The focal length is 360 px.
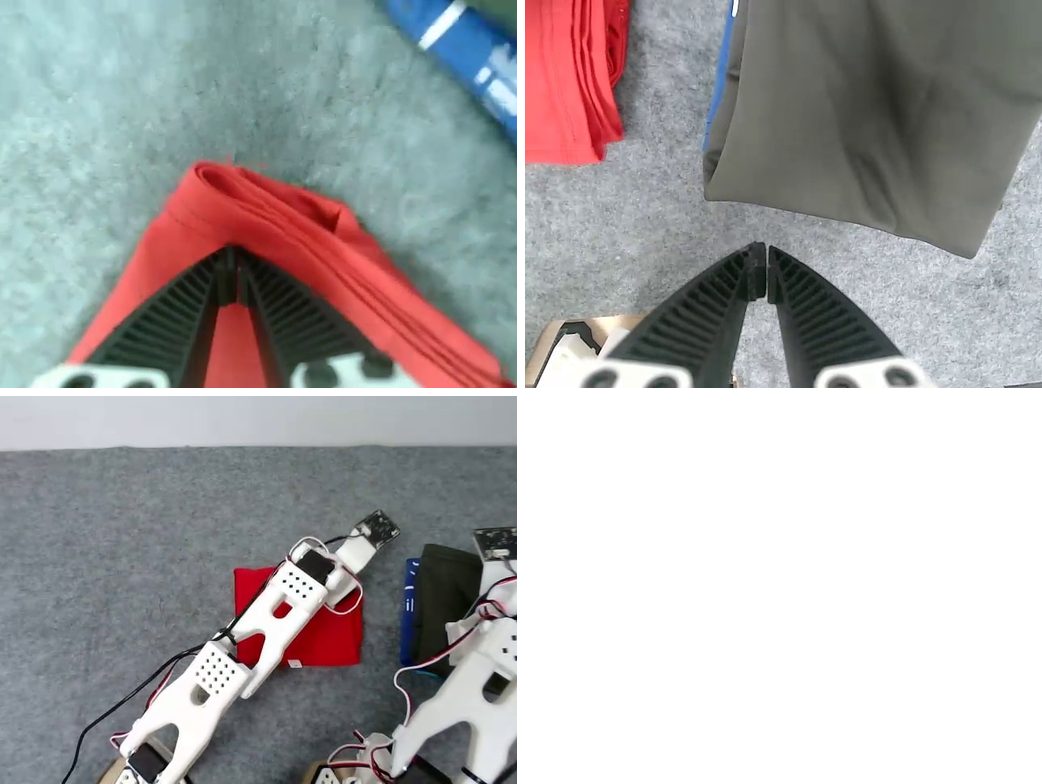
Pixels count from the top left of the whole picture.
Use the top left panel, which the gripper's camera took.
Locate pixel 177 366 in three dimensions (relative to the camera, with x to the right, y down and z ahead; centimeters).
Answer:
(-1.7, 3.8, 8.0)

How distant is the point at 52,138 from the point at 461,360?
6.70 inches

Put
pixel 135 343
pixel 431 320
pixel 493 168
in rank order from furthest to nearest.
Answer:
pixel 493 168, pixel 431 320, pixel 135 343

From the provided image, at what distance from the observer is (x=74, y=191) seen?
0.15 meters

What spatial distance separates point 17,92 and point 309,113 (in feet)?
0.40

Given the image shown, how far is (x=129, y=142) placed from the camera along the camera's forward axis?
0.15 meters

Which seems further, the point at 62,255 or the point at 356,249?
the point at 62,255

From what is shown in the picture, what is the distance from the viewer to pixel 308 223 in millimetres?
123

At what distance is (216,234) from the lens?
5.22 inches

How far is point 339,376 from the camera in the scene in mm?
73

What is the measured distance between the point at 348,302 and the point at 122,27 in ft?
0.45

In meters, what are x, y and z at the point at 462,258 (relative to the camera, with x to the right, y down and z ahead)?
(0.077, 0.024, 0.138)

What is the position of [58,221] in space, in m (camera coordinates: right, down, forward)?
(-0.083, 0.011, 0.152)

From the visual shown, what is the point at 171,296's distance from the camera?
0.10m

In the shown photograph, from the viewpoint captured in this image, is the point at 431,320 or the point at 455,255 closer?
the point at 431,320

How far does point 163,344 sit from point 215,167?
0.202 ft

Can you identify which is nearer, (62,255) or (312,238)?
(312,238)

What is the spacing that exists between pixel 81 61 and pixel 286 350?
0.14 metres

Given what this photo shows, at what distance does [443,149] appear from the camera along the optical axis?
13.9 centimetres

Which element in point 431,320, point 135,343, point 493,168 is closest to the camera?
point 135,343

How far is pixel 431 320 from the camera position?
0.370ft

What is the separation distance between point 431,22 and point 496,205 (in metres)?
0.07

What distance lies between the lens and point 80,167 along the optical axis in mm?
152
